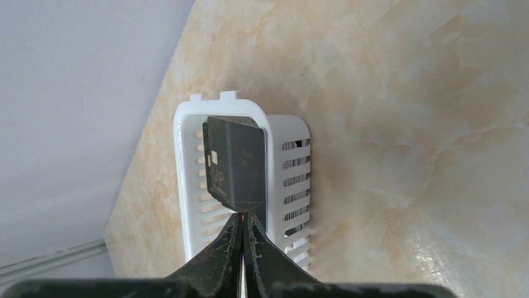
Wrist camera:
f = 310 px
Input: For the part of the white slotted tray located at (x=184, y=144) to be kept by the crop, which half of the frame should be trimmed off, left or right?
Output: right
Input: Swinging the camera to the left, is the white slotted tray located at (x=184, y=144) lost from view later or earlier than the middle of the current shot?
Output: later
